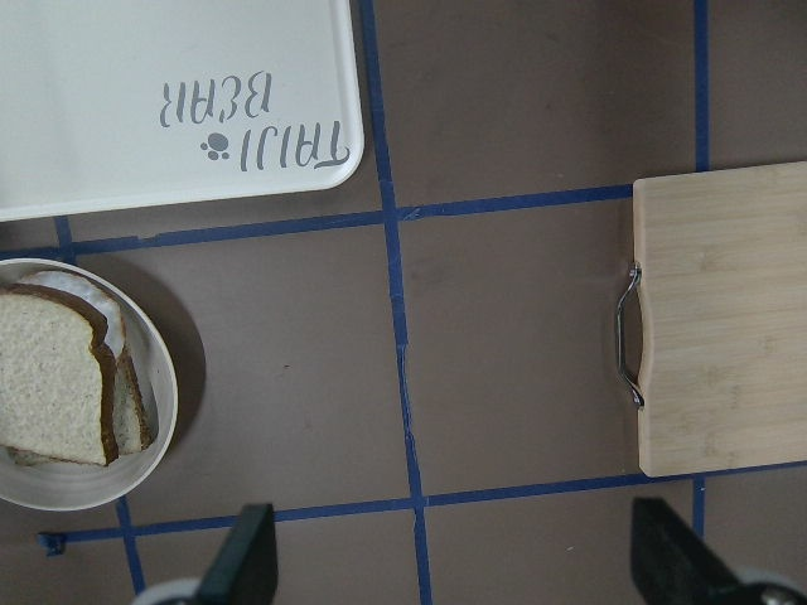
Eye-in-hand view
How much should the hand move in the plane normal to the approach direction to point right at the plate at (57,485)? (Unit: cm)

29.2cm left and 11.6cm down

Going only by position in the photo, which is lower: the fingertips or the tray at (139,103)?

the fingertips

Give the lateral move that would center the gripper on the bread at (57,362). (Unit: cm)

25.8cm left

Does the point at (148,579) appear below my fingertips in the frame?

yes

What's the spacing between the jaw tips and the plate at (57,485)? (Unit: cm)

43.1cm

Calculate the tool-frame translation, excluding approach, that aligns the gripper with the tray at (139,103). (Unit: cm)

20.3cm left and 17.6cm up

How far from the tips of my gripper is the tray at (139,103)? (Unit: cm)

38.3cm

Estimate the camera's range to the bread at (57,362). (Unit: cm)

40.7cm

